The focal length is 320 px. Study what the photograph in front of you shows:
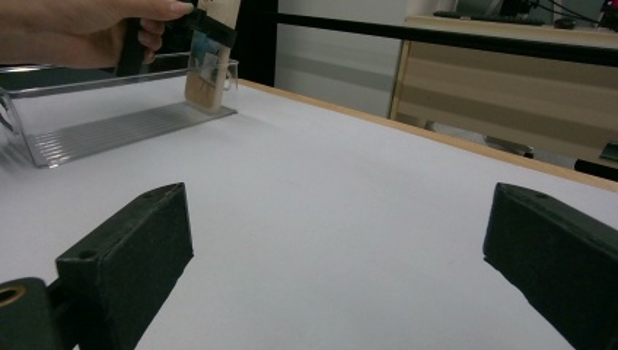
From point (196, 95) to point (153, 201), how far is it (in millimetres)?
387

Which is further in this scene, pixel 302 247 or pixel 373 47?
pixel 373 47

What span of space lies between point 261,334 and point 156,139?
28.8 centimetres

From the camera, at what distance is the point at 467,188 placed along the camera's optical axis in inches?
12.52

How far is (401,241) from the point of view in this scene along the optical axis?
24.0cm

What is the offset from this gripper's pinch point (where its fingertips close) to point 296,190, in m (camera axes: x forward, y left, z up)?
(0.183, 0.020, -0.008)

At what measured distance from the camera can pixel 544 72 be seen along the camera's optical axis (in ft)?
3.734

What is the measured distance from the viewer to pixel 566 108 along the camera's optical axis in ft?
3.752

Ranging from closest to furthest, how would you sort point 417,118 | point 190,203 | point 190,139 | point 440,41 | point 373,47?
point 190,203 → point 190,139 → point 440,41 → point 373,47 → point 417,118

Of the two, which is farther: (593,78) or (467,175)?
(593,78)

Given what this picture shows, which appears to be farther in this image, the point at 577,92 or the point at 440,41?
the point at 577,92

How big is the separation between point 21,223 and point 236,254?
0.553 ft

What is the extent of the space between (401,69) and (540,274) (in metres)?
1.490

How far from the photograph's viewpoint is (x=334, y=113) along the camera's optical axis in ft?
1.656

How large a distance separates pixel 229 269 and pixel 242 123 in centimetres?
27.3

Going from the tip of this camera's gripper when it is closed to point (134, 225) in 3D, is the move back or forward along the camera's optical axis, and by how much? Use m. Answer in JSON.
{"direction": "back", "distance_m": 0.044}

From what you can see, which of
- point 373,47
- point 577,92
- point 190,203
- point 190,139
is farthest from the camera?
point 373,47

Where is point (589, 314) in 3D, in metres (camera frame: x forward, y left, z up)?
(0.067, -0.059, -0.030)

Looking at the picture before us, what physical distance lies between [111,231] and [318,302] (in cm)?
14.6

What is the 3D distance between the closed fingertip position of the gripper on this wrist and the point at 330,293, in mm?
105

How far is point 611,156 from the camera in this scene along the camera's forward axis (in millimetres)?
1109

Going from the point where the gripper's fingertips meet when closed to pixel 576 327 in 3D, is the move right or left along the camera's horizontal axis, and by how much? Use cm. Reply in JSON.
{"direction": "right", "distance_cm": 5.0}

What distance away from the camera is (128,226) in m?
0.067

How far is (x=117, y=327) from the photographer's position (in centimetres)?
6.1

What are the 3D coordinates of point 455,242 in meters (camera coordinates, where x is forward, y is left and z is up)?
(0.243, -0.113, -0.052)

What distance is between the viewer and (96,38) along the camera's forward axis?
1.096 ft

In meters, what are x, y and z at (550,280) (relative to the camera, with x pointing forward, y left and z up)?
(0.075, -0.058, -0.025)
